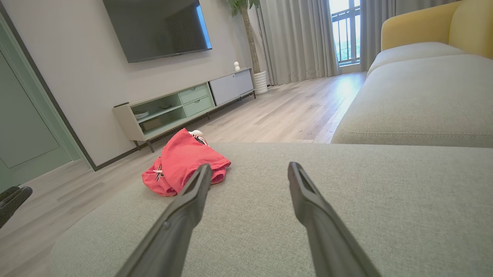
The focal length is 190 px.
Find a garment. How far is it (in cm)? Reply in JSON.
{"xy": [183, 162], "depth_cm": 37.0}
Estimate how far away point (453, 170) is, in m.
0.243
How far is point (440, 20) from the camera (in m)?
1.689
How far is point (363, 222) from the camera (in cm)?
20.7
